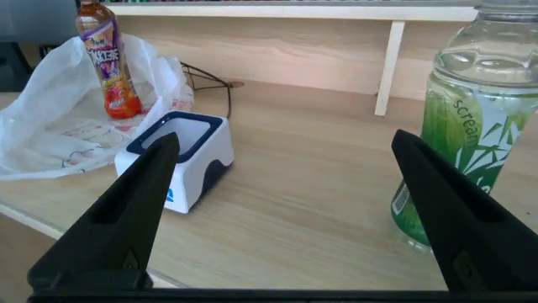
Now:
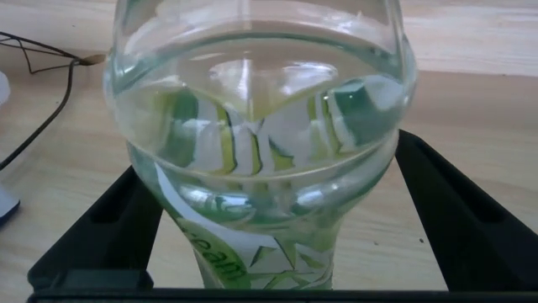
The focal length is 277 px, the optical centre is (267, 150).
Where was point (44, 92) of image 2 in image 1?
[211, 101]
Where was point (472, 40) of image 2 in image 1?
out of view
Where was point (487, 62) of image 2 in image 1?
out of view
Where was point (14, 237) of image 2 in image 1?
[233, 179]
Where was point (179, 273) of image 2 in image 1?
[350, 208]
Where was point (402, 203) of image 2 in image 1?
[506, 190]
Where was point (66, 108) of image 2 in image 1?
[232, 112]
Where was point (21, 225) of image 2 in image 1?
[234, 173]
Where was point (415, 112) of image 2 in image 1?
hidden
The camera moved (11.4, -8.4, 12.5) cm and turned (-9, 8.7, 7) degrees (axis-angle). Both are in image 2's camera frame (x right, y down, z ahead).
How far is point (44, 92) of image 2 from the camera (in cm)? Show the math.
Same point in image 1: (211, 101)
Lens distortion: small
Corrected for the turn = (211, 101) rotated by (9, -8.7, -7) degrees = (153, 62)
Parallax in x = 153 − 44 = 109 px
Pixels from centre = 153 − 267 = -114 px
Depth = (focal length × move right − pixels from centre × move ahead) ÷ parallax = (277 × 11.4 − (-114) × 12.5) ÷ 109 = (3157.8 − (-1425)) ÷ 109 = 4582.8 ÷ 109 = 42.0 cm
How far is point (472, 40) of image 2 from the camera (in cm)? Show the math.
Same point in image 1: out of view, so can't triangulate
Estimated depth ≈ 35.7 cm
